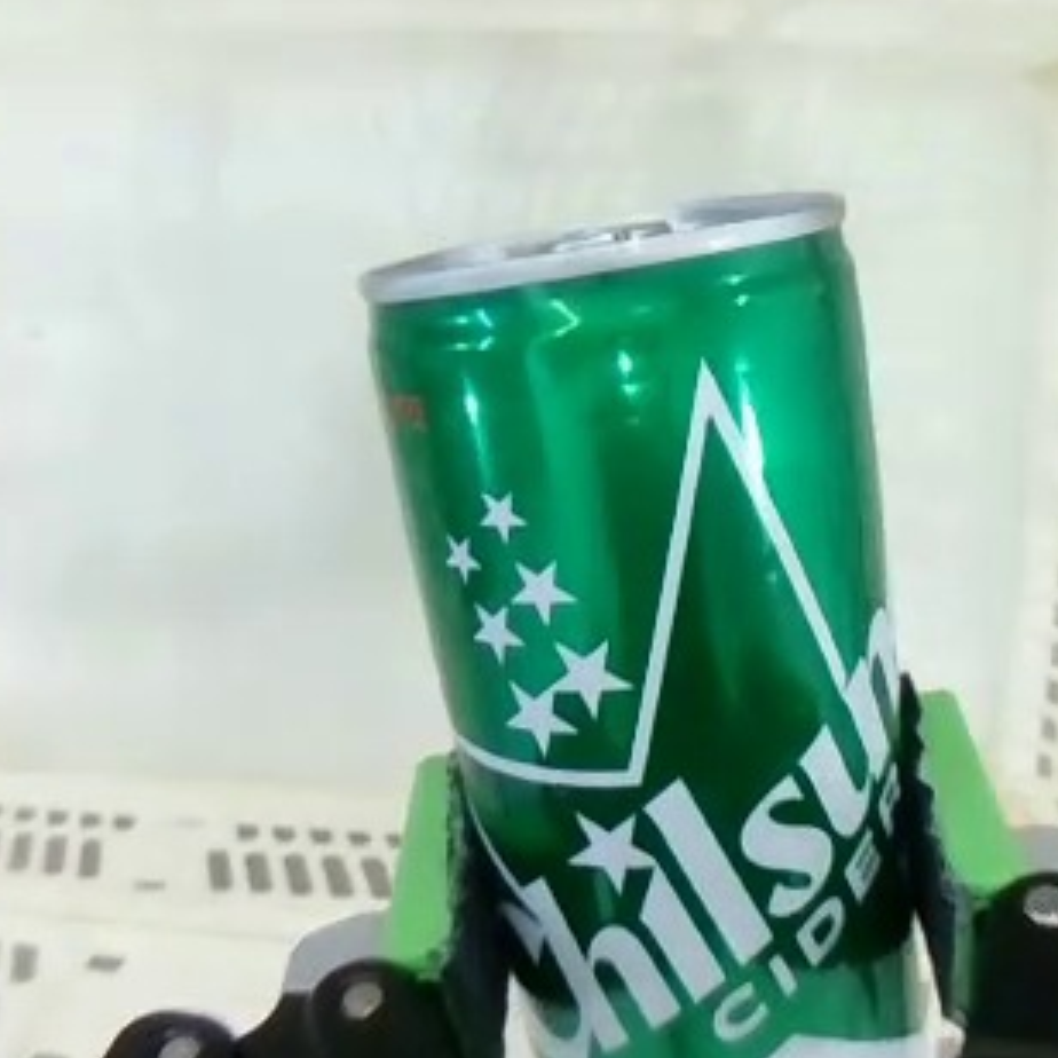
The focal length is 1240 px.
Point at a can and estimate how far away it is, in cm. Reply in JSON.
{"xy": [623, 407], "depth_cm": 10.5}
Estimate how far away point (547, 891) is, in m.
0.121
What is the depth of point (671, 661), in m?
0.110
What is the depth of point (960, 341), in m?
0.363
